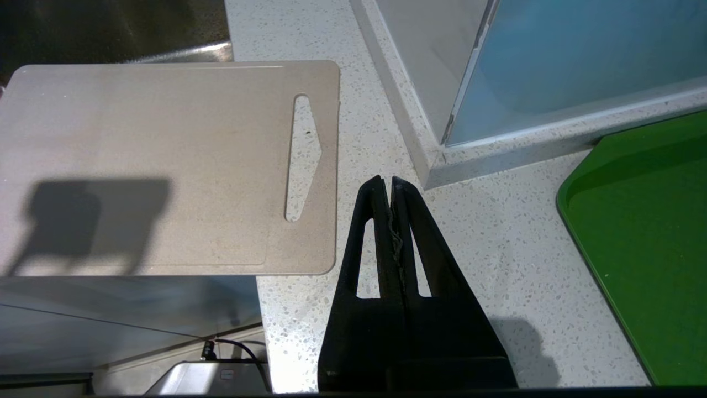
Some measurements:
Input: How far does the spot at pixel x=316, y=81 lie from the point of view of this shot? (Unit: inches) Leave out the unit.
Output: 16
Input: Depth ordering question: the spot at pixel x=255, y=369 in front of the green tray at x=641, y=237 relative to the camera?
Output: No.
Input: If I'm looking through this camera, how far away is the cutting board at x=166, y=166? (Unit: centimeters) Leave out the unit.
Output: 36
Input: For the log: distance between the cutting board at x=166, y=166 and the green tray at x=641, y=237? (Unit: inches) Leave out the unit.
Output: 18
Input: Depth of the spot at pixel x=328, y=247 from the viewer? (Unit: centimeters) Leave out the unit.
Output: 33
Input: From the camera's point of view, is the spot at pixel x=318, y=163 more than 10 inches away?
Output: Yes.
